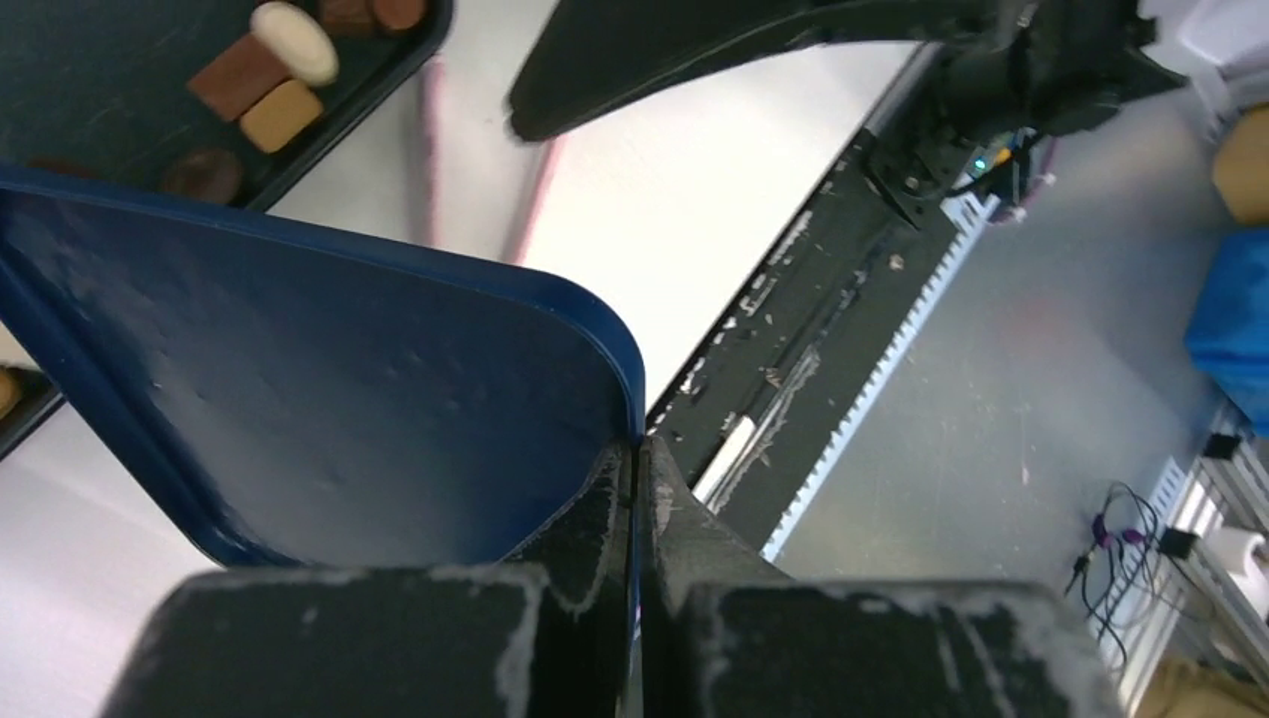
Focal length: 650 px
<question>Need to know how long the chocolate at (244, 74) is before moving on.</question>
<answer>36 millimetres</answer>
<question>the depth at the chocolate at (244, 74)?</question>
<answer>276 millimetres</answer>
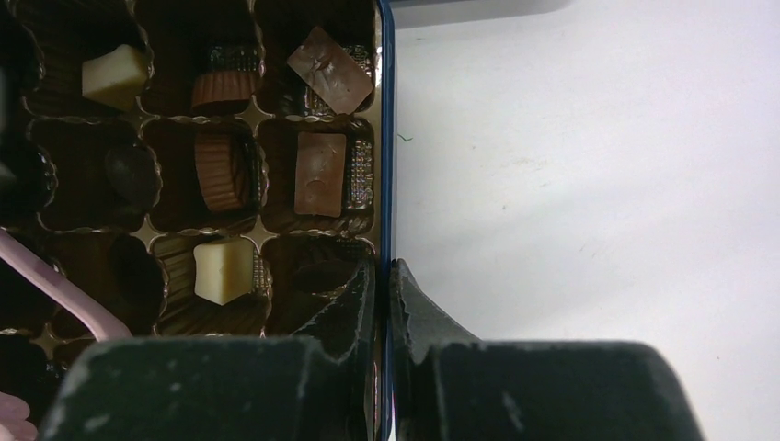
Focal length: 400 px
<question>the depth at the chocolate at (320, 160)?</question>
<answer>191 millimetres</answer>
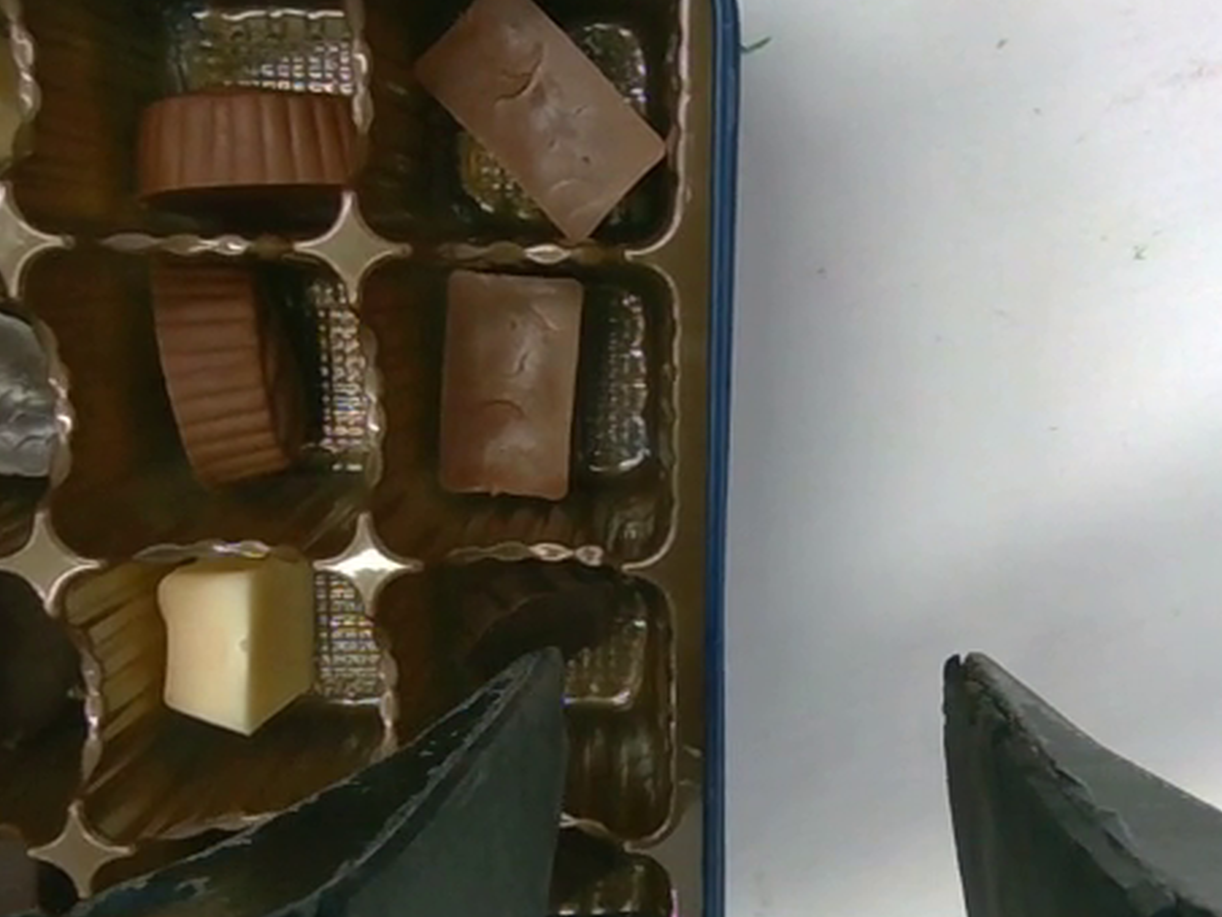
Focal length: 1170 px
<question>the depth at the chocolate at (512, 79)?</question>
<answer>168 millimetres</answer>
